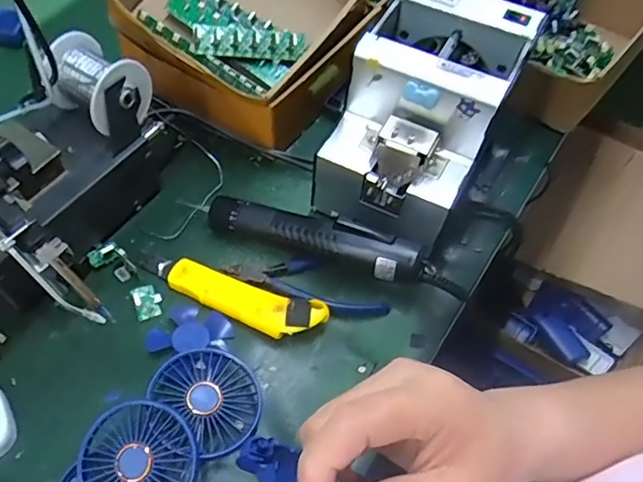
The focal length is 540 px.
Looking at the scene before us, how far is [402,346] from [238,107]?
0.902 feet

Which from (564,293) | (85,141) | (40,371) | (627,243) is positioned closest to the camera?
(40,371)

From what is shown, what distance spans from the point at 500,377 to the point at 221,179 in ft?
1.849

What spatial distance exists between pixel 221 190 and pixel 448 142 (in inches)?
8.57

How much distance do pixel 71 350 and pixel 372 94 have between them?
0.334 meters

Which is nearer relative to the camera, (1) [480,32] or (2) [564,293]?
(1) [480,32]

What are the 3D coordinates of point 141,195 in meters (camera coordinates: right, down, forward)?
(-0.177, -0.043, 0.518)

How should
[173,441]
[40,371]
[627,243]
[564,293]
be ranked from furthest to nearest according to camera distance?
1. [627,243]
2. [564,293]
3. [40,371]
4. [173,441]

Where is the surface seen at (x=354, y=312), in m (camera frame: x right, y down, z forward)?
(0.028, 0.065, 0.471)

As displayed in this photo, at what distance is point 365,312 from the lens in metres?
0.471

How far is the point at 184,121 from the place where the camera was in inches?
21.26

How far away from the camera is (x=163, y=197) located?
0.531 metres

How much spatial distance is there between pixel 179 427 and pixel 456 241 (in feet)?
1.005

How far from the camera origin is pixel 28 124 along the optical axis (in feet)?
1.629

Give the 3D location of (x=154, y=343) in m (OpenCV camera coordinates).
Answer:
(-0.141, 0.087, 0.434)

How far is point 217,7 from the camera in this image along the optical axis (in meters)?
0.590

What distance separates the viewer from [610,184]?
3.271 ft

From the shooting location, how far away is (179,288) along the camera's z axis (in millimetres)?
461

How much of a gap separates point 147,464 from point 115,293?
170 millimetres

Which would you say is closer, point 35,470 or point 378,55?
point 35,470

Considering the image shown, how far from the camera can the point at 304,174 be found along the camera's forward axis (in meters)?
0.552

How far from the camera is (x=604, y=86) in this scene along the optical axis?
575mm

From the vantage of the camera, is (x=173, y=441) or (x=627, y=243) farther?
(x=627, y=243)
